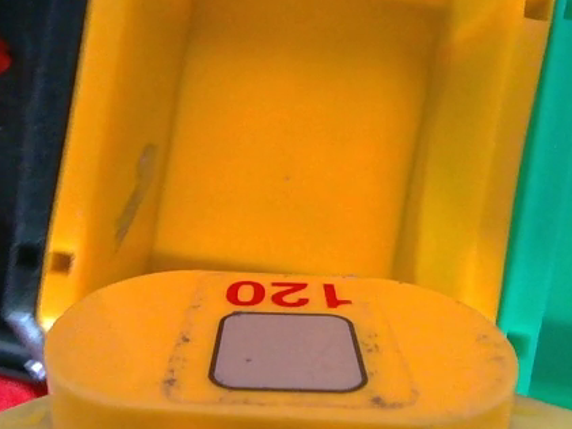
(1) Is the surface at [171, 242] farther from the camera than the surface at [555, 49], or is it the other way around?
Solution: The surface at [171, 242].
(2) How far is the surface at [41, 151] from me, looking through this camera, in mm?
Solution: 140mm.
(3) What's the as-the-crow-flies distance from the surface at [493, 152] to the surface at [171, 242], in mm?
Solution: 129mm.
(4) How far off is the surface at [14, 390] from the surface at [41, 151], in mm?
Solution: 101mm.
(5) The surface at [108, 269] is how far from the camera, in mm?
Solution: 162mm.
